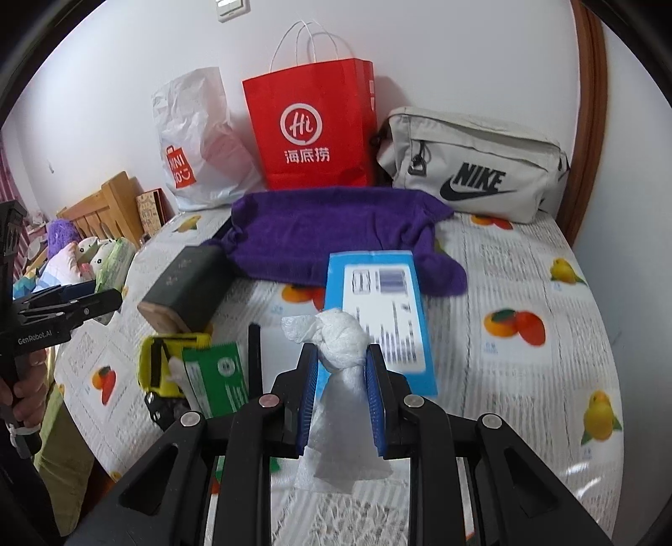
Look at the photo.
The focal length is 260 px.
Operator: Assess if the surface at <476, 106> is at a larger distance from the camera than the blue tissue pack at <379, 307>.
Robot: Yes.
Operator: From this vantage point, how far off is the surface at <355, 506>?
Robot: Approximately 14.9 centimetres.
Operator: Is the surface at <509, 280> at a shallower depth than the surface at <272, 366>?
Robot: No.
